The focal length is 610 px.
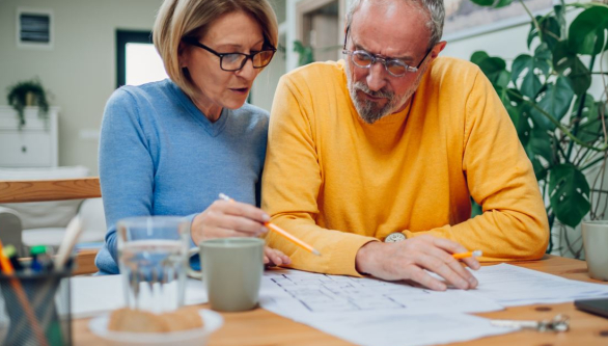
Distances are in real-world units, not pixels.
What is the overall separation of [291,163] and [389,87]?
0.86 feet

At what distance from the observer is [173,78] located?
1289mm

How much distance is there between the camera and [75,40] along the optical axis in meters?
6.46

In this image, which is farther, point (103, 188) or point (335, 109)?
point (335, 109)

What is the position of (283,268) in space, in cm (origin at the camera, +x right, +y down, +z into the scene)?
(-4, 17, 112)

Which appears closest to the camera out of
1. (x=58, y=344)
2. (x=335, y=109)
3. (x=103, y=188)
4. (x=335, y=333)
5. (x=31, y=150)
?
(x=58, y=344)

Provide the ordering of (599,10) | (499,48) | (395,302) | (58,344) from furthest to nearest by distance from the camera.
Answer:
(499,48)
(599,10)
(395,302)
(58,344)

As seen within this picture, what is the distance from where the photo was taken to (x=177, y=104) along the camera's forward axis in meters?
1.31

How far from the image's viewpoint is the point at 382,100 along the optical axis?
4.36ft

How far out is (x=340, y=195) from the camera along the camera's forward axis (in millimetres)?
1376

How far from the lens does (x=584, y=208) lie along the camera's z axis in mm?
2106

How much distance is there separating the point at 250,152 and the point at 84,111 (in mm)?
5628

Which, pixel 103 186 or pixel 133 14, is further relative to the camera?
pixel 133 14

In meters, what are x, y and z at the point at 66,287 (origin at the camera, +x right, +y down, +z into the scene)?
(-0.22, 0.11, 0.56)

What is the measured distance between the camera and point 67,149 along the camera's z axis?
6.45m

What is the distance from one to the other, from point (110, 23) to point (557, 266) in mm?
6252

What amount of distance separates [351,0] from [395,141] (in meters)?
0.33

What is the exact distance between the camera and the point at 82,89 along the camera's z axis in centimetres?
649

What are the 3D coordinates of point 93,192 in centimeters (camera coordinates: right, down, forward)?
(-55, 5, 157)

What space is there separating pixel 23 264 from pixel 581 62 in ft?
7.22

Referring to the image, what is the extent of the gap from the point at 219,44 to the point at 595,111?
5.53 ft

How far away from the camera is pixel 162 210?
1232mm
